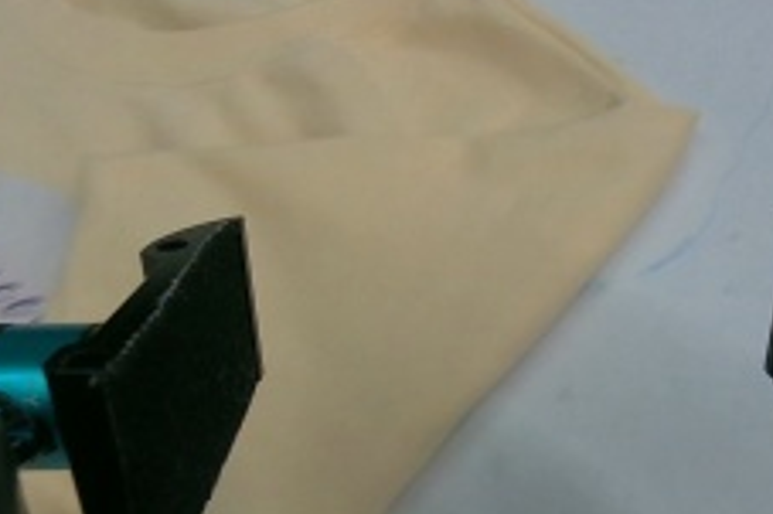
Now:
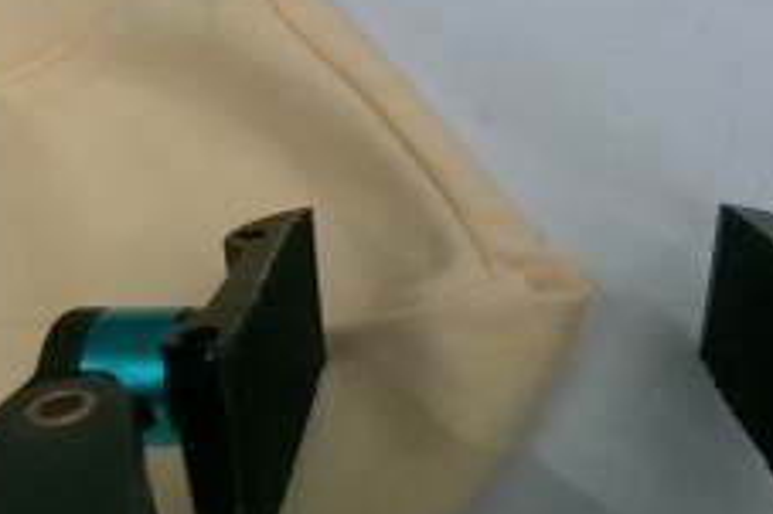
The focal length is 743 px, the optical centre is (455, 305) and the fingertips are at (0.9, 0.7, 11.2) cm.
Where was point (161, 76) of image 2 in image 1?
[443, 39]
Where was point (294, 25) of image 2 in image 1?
[523, 13]
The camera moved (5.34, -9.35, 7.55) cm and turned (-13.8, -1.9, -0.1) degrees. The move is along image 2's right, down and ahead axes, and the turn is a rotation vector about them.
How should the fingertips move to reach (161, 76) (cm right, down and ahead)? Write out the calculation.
Same point in image 1: (443, 39)
Lens distortion: small
Corrected for the turn = (443, 39) rotated by (13.8, 1.9, 0.1) degrees = (469, -187)
Shift in x = 469 - 161 = 308 px
Pixels from centre = 469 - 455 = 14 px
Depth = (focal length * move right - pixels from centre * move ahead) / shift = (743 * 5.34 - 14 * 7.55) / 308 = (3967.62 - 105.7) / 308 = 3861.92 / 308 = 12.5 cm
Right of the camera = (x - centre x) * depth / focal length = (161 - 455) * 12.5 / 743 = -4.9 cm
Down from the camera = (y - centre y) * depth / focal length = (76 - 305) * 12.5 / 743 = -3.9 cm
From the fingertips = (right, down, depth) - fingertips = (-4.9, -3.9, 12.5) - (0.9, 0.7, 11.2) = (-5.8, -4.6, 1.3) cm
Between the fingers? no
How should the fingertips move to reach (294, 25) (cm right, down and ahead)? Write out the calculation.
Same point in image 1: (523, 13)
Lens distortion: small
Corrected for the turn = (523, 13) rotated by (13.8, 1.9, 0.1) degrees = (560, -222)
Shift in x = 560 - 294 = 266 px
Pixels from centre = 560 - 455 = 105 px
Depth = (focal length * move right - pixels from centre * move ahead) / shift = (743 * 5.34 - 105 * 7.55) / 266 = (3967.62 - 792.75) / 266 = 3174.87 / 266 = 11.9 cm
Right of the camera = (x - centre x) * depth / focal length = (294 - 455) * 11.9 / 743 = -2.6 cm
Down from the camera = (y - centre y) * depth / focal length = (25 - 305) * 11.9 / 743 = -4.5 cm
From the fingertips = (right, down, depth) - fingertips = (-2.6, -4.5, 11.9) - (0.9, 0.7, 11.2) = (-3.5, -5.2, 0.7) cm
Between the fingers? no
